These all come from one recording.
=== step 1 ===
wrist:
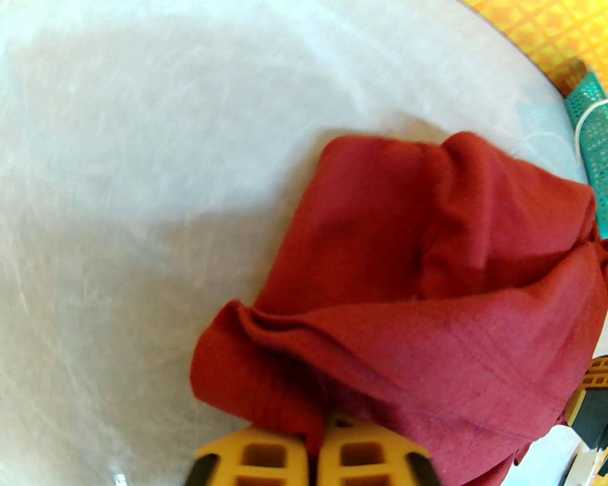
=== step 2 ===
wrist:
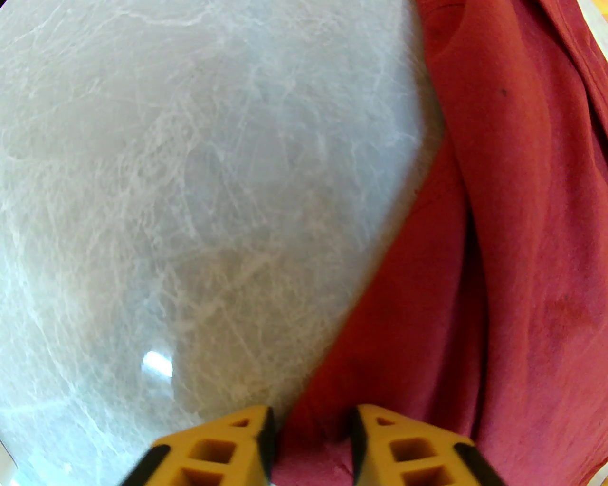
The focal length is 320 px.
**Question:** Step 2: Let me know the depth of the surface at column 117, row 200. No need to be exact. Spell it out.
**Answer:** Eight centimetres

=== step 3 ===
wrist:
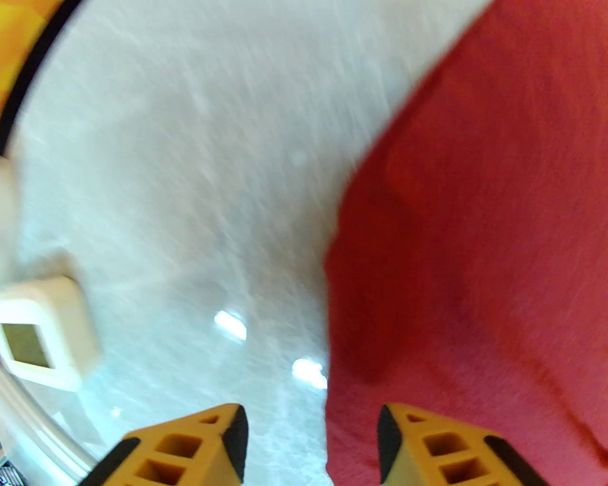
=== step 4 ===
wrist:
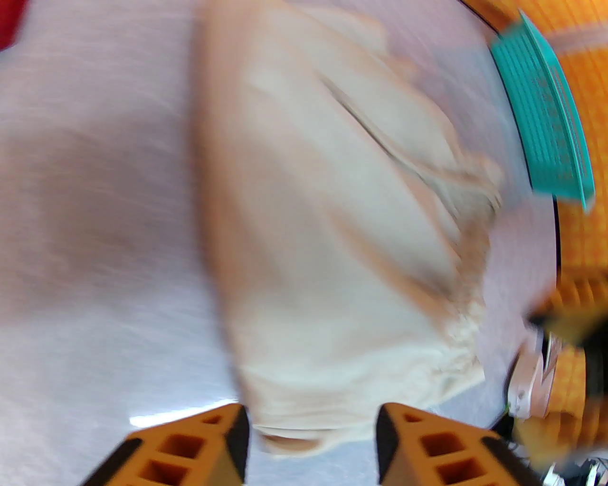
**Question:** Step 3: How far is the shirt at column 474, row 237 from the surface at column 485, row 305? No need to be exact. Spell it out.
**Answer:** Three centimetres

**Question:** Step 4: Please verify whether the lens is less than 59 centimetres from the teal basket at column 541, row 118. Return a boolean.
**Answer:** True

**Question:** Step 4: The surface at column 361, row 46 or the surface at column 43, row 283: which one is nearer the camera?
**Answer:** The surface at column 43, row 283

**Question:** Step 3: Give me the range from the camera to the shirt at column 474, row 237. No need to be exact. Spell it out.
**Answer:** Eleven centimetres

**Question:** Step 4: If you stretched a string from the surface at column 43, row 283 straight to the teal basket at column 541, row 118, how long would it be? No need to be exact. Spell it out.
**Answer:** Sixty centimetres

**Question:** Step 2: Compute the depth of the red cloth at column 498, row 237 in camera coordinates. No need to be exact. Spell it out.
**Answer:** Nine centimetres

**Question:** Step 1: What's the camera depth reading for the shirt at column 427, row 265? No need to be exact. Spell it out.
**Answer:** Twelve centimetres

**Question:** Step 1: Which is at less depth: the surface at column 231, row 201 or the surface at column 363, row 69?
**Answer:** The surface at column 231, row 201

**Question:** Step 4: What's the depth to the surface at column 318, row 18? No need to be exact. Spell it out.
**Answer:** Twenty-one centimetres

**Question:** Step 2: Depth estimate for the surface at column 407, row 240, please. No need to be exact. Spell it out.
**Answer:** Nine centimetres

